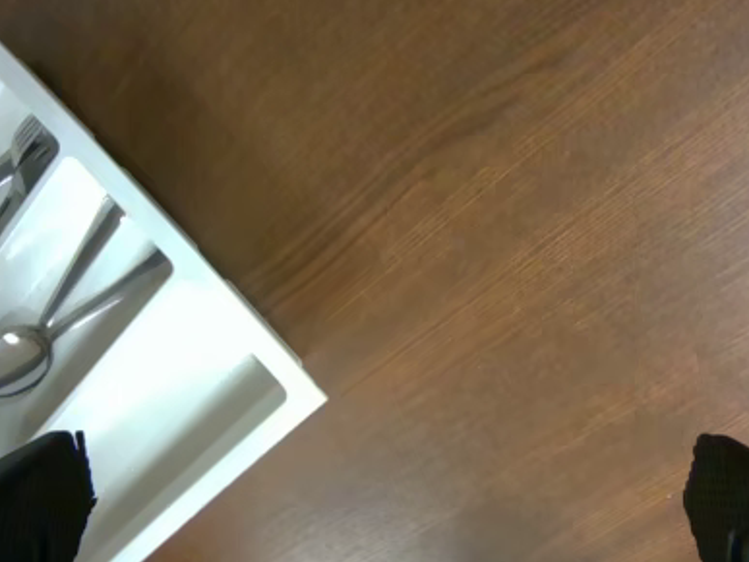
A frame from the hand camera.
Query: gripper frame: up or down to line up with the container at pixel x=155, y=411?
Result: down
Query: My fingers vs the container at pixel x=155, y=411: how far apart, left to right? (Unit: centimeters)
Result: left 16.6 cm
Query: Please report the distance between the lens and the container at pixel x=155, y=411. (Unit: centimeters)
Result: 45.4 cm
